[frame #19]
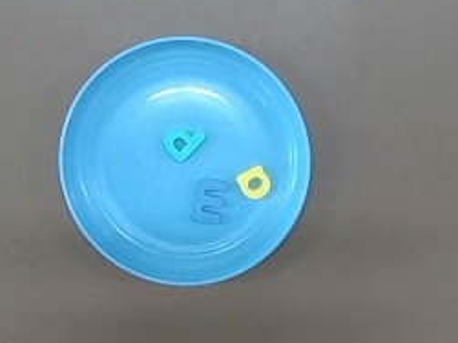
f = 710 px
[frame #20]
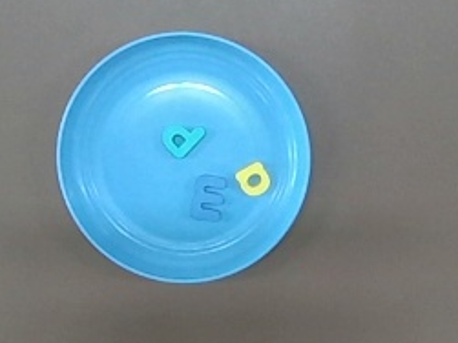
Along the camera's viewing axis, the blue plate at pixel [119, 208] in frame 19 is 58.0 cm out.
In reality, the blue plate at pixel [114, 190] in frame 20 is 19.8 cm wide.
